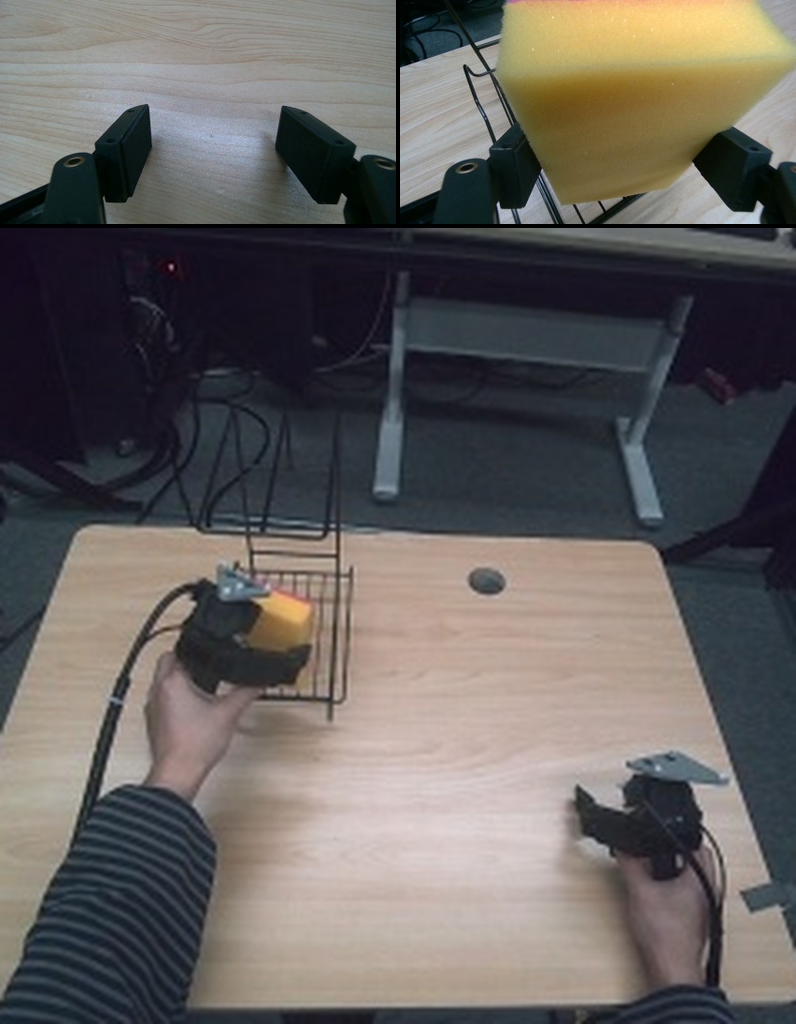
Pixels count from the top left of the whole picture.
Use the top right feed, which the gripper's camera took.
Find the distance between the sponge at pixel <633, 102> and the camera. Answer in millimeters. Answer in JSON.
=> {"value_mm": 43}
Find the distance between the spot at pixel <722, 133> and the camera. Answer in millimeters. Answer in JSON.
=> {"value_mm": 69}
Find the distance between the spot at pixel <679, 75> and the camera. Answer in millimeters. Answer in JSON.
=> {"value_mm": 38}
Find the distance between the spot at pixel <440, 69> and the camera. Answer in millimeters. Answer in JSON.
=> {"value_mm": 275}
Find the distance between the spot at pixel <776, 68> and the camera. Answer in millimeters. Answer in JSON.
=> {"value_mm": 39}
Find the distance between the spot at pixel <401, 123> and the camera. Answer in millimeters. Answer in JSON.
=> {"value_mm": 229}
